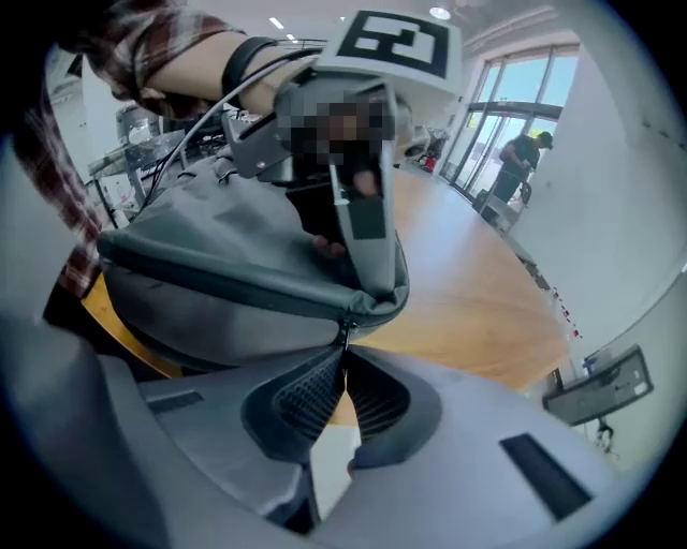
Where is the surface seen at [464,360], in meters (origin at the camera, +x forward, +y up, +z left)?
(0.149, -0.108, -0.136)

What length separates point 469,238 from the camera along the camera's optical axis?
0.390 meters

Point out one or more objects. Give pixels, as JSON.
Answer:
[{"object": "person", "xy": [525, 161]}]

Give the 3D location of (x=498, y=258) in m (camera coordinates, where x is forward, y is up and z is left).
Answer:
(0.363, 0.025, -0.432)

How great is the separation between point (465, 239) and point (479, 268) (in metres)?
0.118

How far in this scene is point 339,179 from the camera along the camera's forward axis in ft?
0.296

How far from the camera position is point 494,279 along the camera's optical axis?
0.282 meters

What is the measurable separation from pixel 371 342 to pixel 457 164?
5614mm

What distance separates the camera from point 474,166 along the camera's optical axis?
304.4cm

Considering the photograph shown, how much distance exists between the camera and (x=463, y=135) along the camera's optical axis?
10.832 feet

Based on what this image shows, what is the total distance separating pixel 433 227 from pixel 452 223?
5.08 inches

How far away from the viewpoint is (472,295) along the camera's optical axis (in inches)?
8.99

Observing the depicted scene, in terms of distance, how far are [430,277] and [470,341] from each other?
0.356 feet

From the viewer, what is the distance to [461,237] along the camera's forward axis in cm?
37.6

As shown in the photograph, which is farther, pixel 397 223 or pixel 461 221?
pixel 461 221

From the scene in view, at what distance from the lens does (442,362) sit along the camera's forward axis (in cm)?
14.4

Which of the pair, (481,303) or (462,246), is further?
(462,246)

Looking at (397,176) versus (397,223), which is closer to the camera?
(397,223)
